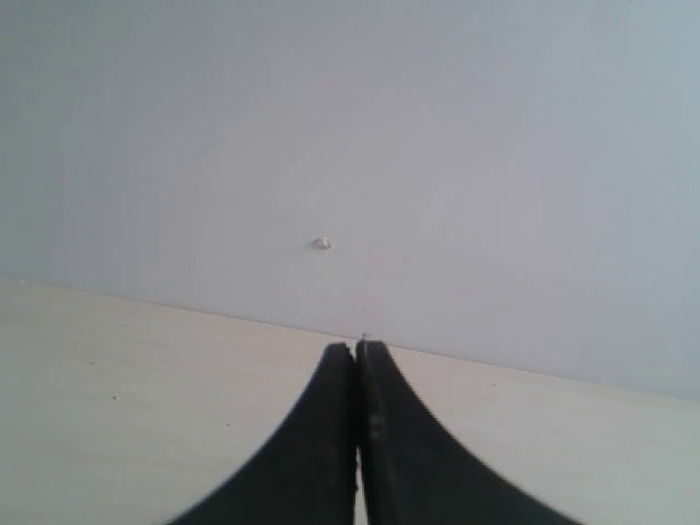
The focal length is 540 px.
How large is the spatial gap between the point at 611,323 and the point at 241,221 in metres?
0.586

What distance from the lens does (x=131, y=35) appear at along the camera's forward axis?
1.950 feet

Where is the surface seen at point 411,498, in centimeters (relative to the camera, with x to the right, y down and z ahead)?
(0.7, 3.0, 6.2)

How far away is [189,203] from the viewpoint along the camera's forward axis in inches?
26.21

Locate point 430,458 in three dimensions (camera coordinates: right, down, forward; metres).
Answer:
(0.011, 0.029, 0.072)

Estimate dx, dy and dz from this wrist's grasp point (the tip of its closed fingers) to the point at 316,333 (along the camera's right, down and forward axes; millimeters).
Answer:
(-46, 101, 631)

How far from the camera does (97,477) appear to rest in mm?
400

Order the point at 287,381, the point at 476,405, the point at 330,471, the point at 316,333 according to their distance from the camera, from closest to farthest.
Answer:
1. the point at 330,471
2. the point at 287,381
3. the point at 476,405
4. the point at 316,333

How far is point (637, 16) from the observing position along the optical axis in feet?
2.257

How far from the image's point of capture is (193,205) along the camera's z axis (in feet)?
2.188

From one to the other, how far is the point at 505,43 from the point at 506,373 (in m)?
0.468

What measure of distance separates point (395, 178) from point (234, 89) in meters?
0.228

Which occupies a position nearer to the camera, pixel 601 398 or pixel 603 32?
pixel 603 32

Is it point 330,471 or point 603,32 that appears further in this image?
point 603,32

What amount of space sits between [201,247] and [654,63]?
25.03 inches

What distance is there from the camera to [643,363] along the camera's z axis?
0.879 m

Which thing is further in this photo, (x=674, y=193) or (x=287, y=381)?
(x=674, y=193)

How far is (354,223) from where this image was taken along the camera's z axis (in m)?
0.712

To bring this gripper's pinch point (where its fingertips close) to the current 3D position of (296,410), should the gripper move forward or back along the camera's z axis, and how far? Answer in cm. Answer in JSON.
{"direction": "back", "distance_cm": 3.2}

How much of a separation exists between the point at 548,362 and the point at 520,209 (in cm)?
26.3

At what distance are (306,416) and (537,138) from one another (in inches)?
27.62

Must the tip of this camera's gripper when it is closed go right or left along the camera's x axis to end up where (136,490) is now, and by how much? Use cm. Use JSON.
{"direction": "left", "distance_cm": 15.7}

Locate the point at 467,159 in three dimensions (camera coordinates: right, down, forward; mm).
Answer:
(158, -104, 711)

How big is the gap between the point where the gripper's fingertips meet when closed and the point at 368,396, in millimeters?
29

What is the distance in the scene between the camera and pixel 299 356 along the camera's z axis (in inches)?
26.47

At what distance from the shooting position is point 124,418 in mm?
470

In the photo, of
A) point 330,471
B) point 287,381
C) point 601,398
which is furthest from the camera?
point 601,398
